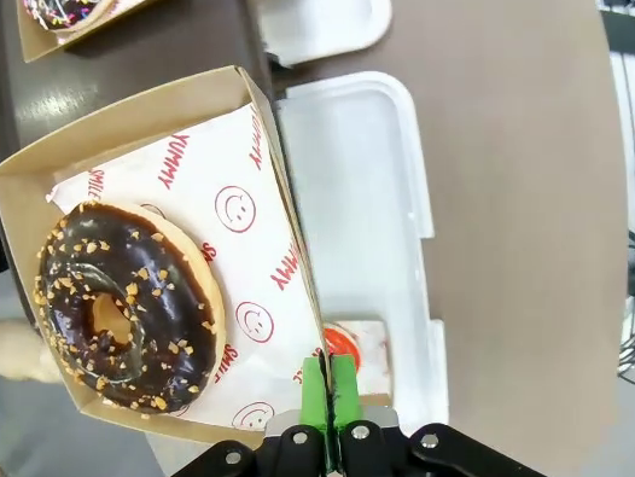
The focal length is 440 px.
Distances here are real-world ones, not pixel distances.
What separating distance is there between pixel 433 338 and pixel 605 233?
0.792ft

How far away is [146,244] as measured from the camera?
0.154 m

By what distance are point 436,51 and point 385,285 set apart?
26.6cm

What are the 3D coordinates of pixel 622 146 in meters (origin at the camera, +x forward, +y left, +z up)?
(0.404, -0.346, 0.107)

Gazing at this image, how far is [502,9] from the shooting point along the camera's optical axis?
0.395 m

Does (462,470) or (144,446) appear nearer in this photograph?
(462,470)

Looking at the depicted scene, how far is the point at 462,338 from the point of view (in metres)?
0.502

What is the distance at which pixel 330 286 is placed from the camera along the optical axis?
20.08 inches

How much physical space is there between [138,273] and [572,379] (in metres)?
0.551

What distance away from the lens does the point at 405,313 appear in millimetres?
499

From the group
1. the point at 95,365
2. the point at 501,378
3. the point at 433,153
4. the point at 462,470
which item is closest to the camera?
the point at 462,470

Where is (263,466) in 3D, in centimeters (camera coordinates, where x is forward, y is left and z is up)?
(9.7, 1.3, -5.6)

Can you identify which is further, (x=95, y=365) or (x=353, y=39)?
(x=353, y=39)

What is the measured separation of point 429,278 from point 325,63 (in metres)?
0.266

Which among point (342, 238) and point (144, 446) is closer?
point (342, 238)

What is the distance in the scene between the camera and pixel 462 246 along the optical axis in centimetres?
47.5

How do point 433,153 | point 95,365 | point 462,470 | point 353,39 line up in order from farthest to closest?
point 433,153 → point 353,39 → point 95,365 → point 462,470

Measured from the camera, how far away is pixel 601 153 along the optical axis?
412 millimetres

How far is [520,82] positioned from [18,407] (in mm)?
2994

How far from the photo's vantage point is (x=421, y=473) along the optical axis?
0.306 feet

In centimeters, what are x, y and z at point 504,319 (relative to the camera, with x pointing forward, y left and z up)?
(48.6, -22.5, -9.4)

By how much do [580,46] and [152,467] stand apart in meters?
2.406

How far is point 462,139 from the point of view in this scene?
0.444 m
